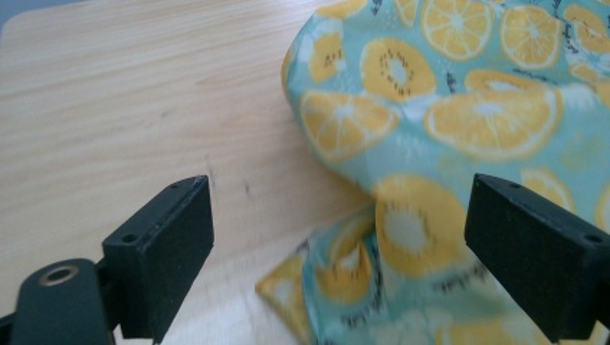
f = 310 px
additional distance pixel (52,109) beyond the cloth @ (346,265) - 0.09 meters
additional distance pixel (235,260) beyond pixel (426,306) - 0.04 meters
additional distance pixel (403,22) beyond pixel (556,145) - 0.04 meters
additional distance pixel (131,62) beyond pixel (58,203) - 0.08 meters
